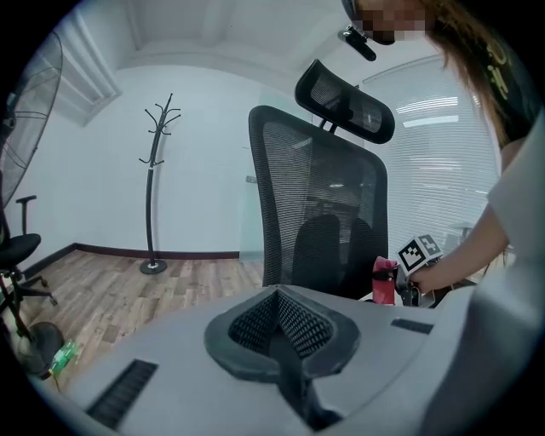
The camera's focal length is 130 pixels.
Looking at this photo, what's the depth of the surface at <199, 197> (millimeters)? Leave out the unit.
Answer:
1280
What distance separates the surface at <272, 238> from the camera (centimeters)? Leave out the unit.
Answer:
23.2
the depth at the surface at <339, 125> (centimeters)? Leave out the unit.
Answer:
30.6
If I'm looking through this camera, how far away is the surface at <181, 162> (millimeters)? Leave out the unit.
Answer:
1137
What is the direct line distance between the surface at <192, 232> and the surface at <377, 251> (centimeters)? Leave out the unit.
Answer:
157.8
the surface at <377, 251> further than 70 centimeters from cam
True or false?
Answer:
false
